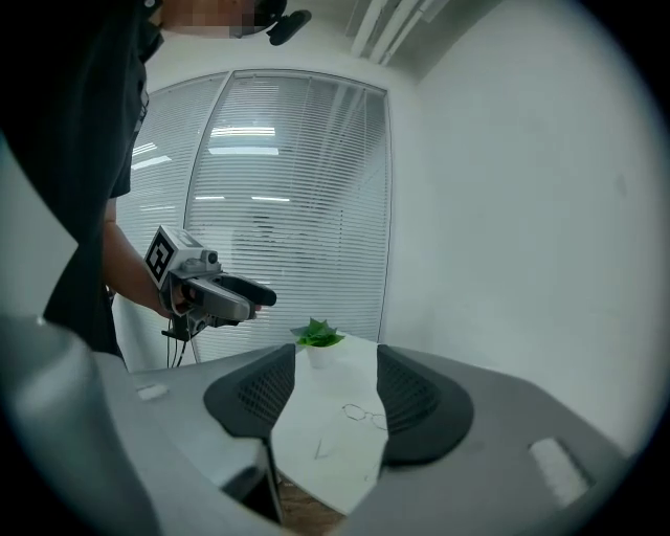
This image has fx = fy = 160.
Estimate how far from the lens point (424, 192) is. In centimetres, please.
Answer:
84.6 cm
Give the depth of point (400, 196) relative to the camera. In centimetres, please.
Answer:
83.3 cm
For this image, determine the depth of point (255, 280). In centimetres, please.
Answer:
72.7 cm
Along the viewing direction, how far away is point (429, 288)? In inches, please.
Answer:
33.1 in
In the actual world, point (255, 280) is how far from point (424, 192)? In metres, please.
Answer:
1.079 m
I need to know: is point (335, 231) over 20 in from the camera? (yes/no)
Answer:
Yes
